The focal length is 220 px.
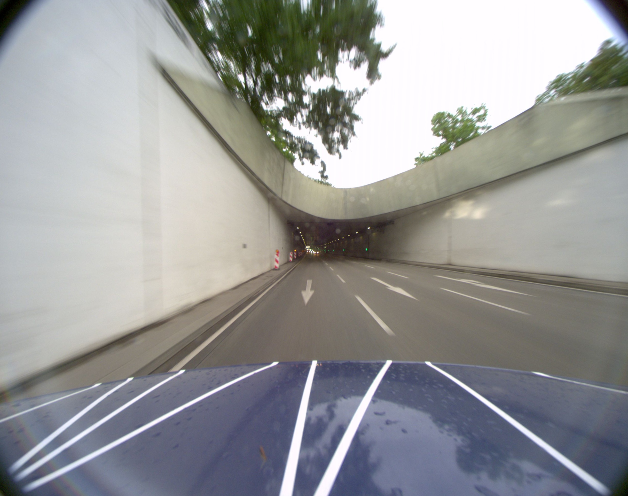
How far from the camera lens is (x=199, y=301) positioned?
19.5 ft

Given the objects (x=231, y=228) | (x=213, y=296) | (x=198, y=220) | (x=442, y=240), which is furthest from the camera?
(x=442, y=240)

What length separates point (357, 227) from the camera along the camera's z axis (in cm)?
3459

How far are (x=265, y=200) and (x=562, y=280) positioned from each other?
592 inches

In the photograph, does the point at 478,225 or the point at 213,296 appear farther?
the point at 478,225

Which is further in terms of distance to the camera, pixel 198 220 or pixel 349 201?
pixel 349 201

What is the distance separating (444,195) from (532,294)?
9.91 m

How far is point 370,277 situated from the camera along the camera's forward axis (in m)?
12.5

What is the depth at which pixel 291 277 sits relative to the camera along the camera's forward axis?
1315cm

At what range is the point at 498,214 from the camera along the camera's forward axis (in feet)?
39.4

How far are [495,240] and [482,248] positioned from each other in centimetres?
95

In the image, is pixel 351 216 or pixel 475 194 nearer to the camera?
pixel 475 194

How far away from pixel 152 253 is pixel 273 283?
6978 mm

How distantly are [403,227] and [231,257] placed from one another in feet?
66.9

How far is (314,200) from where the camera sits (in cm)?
2231

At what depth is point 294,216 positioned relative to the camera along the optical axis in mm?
23177

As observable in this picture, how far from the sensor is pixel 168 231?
4.71 metres

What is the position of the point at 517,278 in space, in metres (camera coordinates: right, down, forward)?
(8.99, 1.23, 9.82)

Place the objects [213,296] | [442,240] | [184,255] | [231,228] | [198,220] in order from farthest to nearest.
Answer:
[442,240]
[231,228]
[213,296]
[198,220]
[184,255]

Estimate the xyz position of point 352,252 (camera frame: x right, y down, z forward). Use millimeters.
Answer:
(8816, 416, 51728)

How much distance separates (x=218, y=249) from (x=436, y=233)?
16773 mm

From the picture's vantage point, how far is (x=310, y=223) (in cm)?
2939

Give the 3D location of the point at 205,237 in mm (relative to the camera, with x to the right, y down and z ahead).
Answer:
(-3104, -372, 6259)
